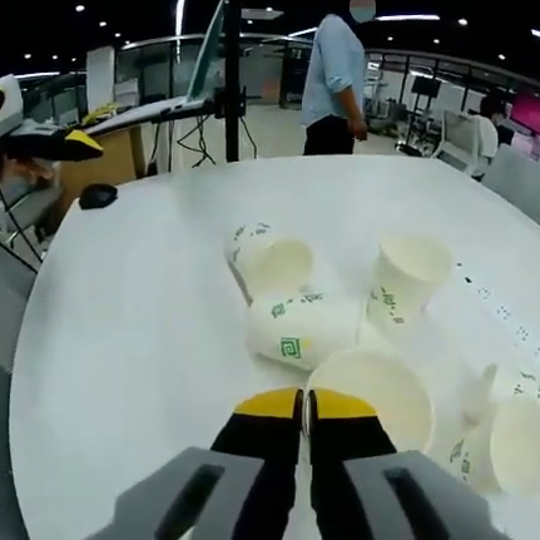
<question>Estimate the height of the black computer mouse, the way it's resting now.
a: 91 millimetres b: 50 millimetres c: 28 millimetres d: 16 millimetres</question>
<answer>c: 28 millimetres</answer>
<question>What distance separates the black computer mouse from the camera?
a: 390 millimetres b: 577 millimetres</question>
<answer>a: 390 millimetres</answer>
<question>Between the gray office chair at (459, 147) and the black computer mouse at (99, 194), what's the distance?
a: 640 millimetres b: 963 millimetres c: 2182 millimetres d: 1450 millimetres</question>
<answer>c: 2182 millimetres</answer>
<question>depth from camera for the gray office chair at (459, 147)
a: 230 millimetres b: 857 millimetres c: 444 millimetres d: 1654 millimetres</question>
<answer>d: 1654 millimetres</answer>
